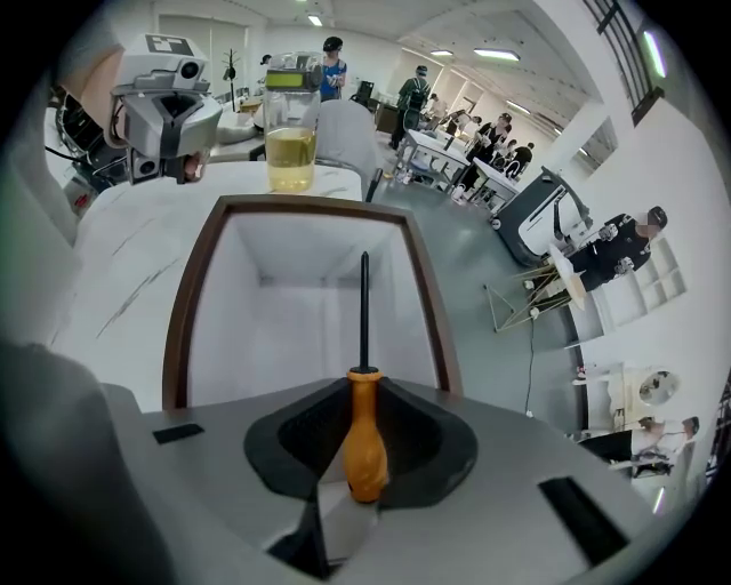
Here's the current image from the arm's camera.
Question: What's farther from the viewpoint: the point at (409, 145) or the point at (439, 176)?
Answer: point at (439, 176)

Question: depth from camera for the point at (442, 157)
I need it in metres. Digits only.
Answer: 1.44

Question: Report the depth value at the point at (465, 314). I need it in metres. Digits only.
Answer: 1.16

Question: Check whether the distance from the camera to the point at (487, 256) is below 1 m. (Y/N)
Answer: N

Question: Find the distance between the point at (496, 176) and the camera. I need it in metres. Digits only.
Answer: 1.65

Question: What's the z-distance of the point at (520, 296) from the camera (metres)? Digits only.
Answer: 1.47

